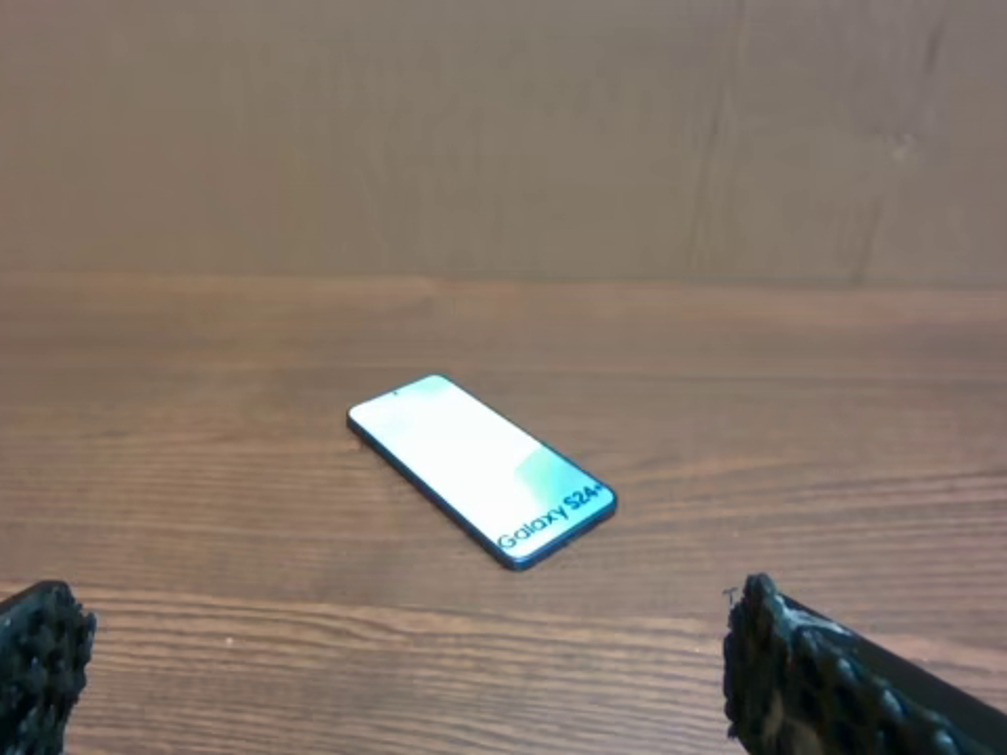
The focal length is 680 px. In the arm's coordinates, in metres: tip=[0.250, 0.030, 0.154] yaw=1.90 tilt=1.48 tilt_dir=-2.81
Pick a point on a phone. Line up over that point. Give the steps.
Phone: at (523, 500)
Spot straight below the gripper: below the image
Error right in the image ~ 0.056 m
Error up in the image ~ 0.203 m
Image right, in the arm's axes = (cos(yaw), sin(yaw)) = (cos(1.90), sin(1.90)) = (-0.323, 0.946)
Image up, in the arm's axes = (-sin(yaw), cos(yaw)) = (-0.946, -0.323)
Move = error right * image right + error up * image up = 0.056 * (-0.323, 0.946) + 0.203 * (-0.946, -0.323) = (-0.210, -0.013) m
Goal = tip + move = (0.250, 0.030) + (-0.210, -0.013) = (0.040, 0.017) m
Length of the move = sqrt((-0.210)**2 + (-0.013)**2) = 0.210 m
Lined up already (within 0.02 m)? 0.210 >= 0.02, so no
